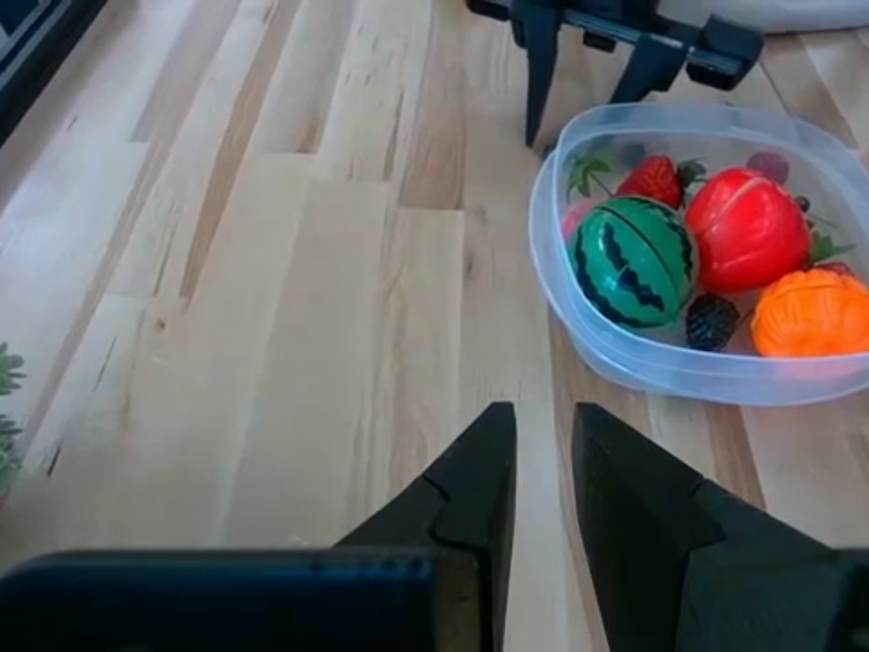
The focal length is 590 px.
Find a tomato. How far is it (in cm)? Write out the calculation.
Position in the image: (743, 216)
Endpoints: (732, 168), (762, 284)
Apparent size = sqrt((762 - 732)**2 + (284 - 168)**2) = 120 px
Real size ~ 5.5 cm
Distance from the camera = focal length * real size / apparent size = 590 * 5.5 / 120 = 27.0 cm
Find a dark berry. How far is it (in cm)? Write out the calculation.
Position in the image: (710, 319)
Endpoints: (687, 322), (737, 322)
Apparent size = 737 - 687 = 50 px
Real size ~ 2.3 cm
Distance from the camera = focal length * real size / apparent size = 590 * 2.3 / 50 = 27.1 cm
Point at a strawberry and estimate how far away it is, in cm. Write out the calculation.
Position in the image: (654, 178)
Endpoints: (630, 172), (681, 185)
Apparent size = sqrt((681 - 630)**2 + (185 - 172)**2) = 53 px
Real size ~ 2.7 cm
Distance from the camera = focal length * real size / apparent size = 590 * 2.7 / 53 = 30.1 cm
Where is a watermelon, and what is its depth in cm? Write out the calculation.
Position in the image: (630, 243)
Endpoints: (589, 212), (684, 307)
Apparent size = sqrt((684 - 589)**2 + (307 - 212)**2) = 134 px
Real size ~ 5.6 cm
Distance from the camera = focal length * real size / apparent size = 590 * 5.6 / 134 = 24.7 cm
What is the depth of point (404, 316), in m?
0.29
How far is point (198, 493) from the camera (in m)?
0.24
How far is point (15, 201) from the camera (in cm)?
31.8
